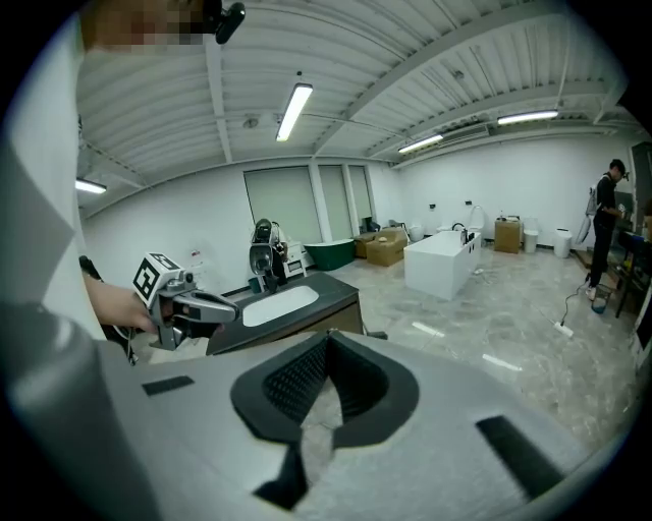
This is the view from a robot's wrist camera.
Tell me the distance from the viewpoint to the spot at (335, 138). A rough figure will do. 2.9m
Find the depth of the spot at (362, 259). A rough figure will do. 3.8m
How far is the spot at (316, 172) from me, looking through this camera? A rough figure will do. 3.6m
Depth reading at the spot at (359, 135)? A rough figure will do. 2.9m
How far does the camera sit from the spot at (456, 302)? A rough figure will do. 1.5m
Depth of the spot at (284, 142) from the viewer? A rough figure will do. 2.7m
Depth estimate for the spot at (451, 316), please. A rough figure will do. 1.3m
